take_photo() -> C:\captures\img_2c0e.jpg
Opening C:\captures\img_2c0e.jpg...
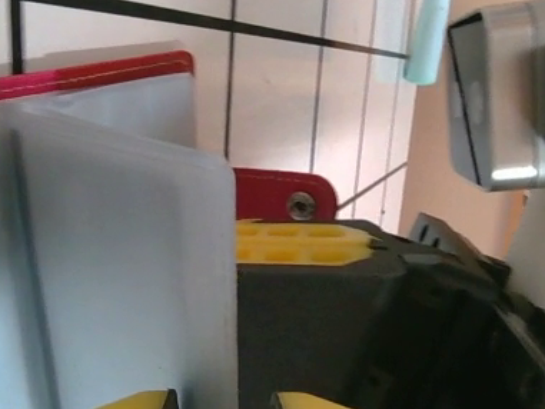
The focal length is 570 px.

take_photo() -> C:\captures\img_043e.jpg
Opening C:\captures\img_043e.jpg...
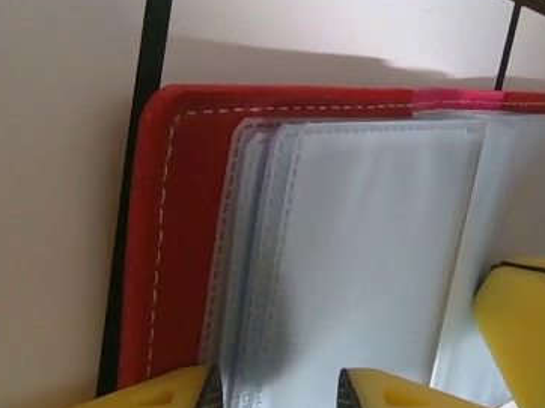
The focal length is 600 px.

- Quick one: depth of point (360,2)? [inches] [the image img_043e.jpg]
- 4.1 inches
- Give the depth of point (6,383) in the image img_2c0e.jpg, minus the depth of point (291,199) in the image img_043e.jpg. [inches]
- 1.2 inches
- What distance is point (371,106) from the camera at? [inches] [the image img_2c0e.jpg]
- 16.1 inches
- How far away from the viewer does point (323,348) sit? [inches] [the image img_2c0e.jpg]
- 5.1 inches
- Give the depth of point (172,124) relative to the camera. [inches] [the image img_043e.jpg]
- 3.0 inches
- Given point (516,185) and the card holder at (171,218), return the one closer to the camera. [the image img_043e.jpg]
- the card holder at (171,218)
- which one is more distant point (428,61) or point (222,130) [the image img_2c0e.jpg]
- point (428,61)
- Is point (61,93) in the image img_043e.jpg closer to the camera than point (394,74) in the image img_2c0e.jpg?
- yep
